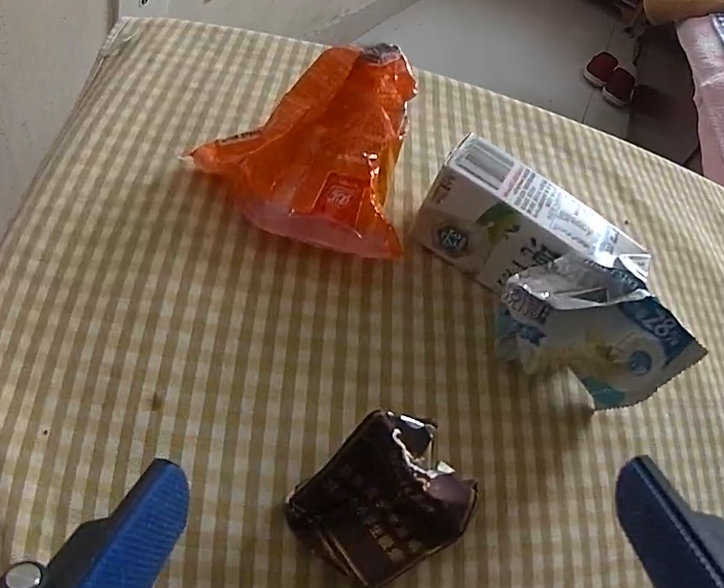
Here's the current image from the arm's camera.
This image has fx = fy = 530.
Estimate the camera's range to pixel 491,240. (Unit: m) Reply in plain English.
From the viewpoint of this photo, pixel 491,240 is 0.242 meters away.
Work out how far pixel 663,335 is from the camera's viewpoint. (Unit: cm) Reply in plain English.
The range from the camera to pixel 663,335 is 20.1 centimeters.
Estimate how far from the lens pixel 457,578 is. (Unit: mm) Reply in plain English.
Pixel 457,578 is at a depth of 184 millimeters.
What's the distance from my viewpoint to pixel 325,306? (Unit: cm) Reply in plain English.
From where the picture was taken, pixel 325,306 is about 23.8 centimeters away.
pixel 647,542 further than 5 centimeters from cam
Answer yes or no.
yes
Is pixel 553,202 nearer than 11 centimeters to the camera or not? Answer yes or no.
no
